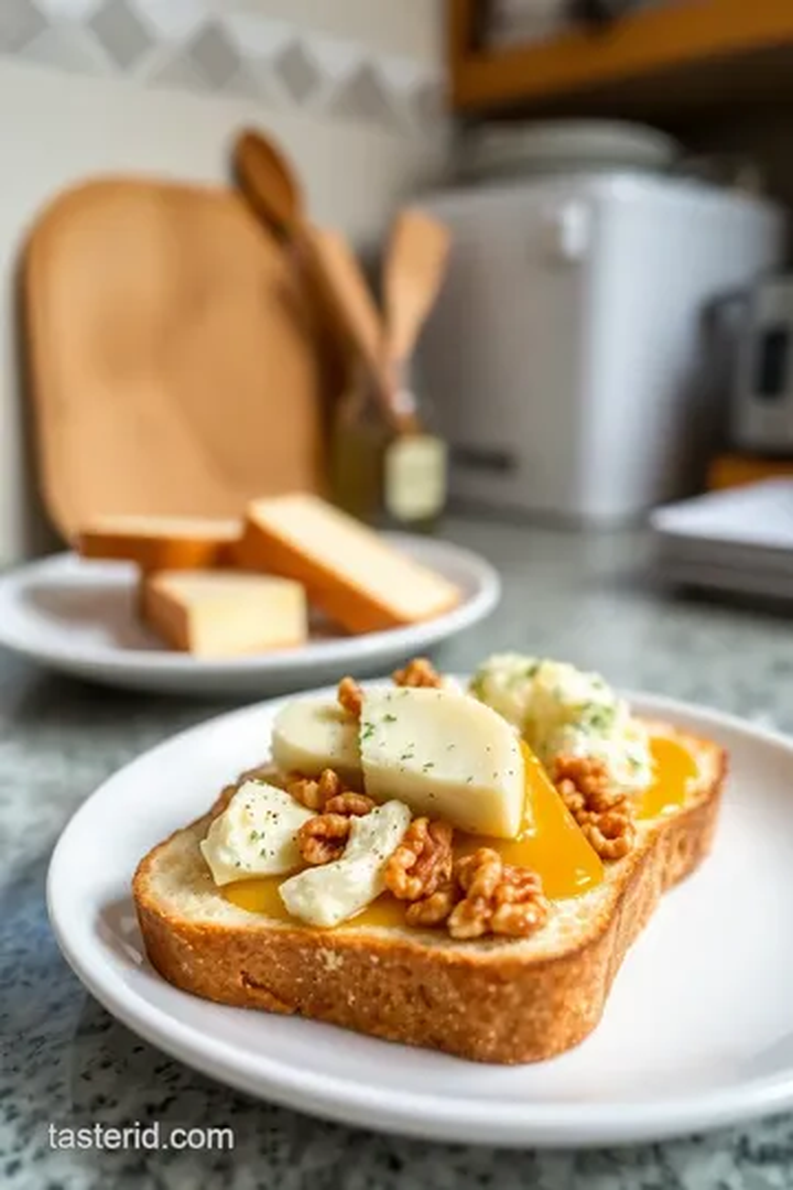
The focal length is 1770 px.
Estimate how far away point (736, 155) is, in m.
1.31
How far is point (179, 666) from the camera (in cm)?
79.8
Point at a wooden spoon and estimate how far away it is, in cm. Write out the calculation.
Location: (316, 254)
Endpoints: (243, 133), (399, 422)
Size in the image = √((399 - 243)² + (422 - 133)²) = 328 px
Real size ≈ 21.4 cm
Distance = focal length × real size / size in the image = 1770 × 21.4 / 328 = 115.5 cm
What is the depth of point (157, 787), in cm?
69.1
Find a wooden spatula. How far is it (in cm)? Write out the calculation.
Location: (357, 316)
Endpoints: (320, 228), (404, 430)
Size in the image = √((404 - 320)² + (430 - 228)²) = 219 px
Real size ≈ 14.2 cm
Distance = focal length × real size / size in the image = 1770 × 14.2 / 219 = 114.8 cm
